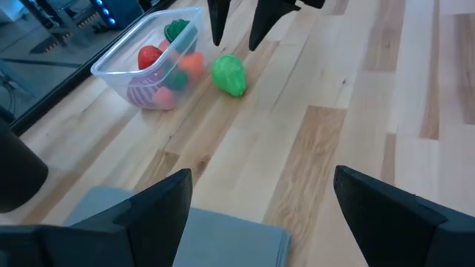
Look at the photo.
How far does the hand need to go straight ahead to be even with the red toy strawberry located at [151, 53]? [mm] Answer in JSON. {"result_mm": 309}
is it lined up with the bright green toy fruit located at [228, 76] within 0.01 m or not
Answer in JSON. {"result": false}
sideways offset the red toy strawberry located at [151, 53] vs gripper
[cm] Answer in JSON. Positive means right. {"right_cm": -15.4}
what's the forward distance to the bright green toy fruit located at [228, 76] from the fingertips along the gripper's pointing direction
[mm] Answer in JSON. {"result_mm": 246}
